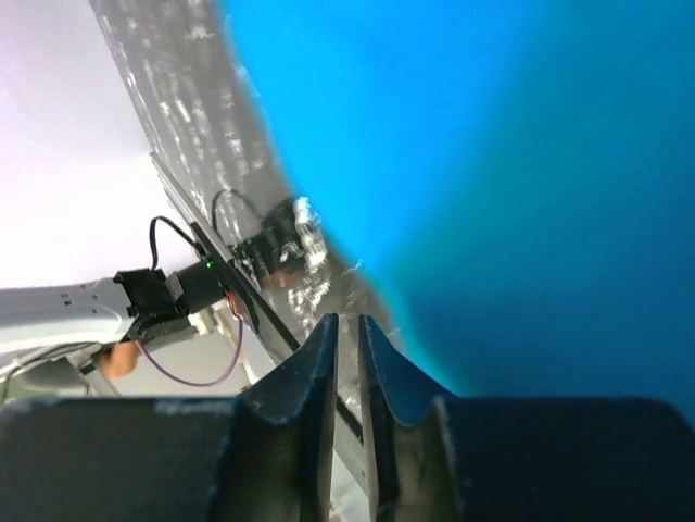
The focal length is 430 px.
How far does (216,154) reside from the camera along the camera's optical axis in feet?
1.136

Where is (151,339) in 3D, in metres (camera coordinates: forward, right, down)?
(0.538, -0.255, 0.094)

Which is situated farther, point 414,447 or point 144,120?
point 144,120

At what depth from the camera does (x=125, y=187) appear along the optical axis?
76.6 cm

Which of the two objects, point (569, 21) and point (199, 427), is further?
point (569, 21)

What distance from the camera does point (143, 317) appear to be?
1.656 feet

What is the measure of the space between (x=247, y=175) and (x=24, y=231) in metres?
0.633

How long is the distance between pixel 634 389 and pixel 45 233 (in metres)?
0.879

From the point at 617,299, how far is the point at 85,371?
0.574 metres

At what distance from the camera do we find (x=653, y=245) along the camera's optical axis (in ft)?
0.273

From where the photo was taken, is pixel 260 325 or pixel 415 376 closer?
pixel 415 376

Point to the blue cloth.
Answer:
(521, 163)

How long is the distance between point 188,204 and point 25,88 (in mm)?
277

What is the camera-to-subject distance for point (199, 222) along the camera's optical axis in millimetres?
602

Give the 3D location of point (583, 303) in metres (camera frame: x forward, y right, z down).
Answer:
(0.104, 0.057, 0.009)

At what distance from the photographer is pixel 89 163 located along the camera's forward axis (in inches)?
27.73

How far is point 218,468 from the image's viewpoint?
34 mm

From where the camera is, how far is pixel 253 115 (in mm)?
237
